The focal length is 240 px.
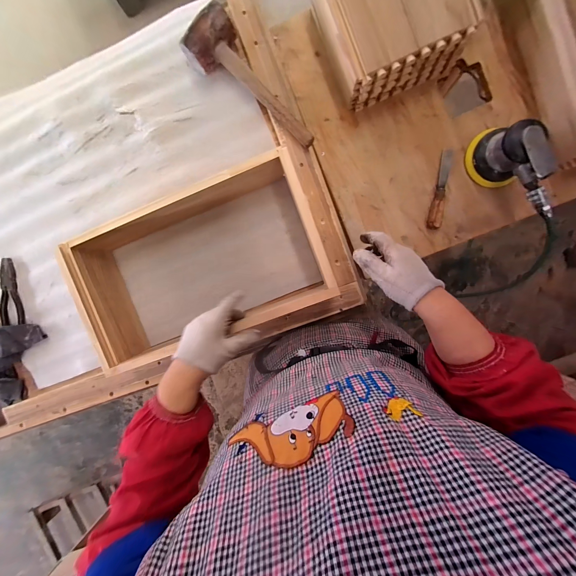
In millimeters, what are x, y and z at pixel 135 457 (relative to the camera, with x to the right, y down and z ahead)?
(-190, 211, 301)

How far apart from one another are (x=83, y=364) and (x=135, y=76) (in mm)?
643

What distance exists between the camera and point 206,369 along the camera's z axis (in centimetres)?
34.7

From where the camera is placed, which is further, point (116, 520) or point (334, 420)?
point (116, 520)

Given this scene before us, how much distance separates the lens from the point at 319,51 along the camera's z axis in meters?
0.514

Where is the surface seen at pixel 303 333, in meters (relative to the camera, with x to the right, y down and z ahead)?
(0.031, 0.089, 0.472)

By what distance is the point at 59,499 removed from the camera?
1334 millimetres

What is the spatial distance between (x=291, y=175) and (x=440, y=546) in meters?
0.412

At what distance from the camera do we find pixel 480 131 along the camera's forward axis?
0.497 m

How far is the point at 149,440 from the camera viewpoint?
1.007 ft

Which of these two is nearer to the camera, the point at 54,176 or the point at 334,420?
the point at 334,420

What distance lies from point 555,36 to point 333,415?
735 mm

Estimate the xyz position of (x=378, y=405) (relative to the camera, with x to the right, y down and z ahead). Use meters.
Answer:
(0.084, 0.109, 0.225)

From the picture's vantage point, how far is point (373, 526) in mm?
153

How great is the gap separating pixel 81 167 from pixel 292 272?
1.669ft

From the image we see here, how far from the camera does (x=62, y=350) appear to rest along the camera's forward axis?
0.551 metres

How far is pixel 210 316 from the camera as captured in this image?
36.9 cm

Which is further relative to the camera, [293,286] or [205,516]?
[293,286]

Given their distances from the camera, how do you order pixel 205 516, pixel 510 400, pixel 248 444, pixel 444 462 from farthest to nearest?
pixel 510 400
pixel 248 444
pixel 205 516
pixel 444 462

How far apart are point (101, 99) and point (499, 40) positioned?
82.0cm

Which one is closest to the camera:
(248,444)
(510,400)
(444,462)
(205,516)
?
(444,462)

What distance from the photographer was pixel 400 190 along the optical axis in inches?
20.78

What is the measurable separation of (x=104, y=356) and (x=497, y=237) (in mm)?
1632
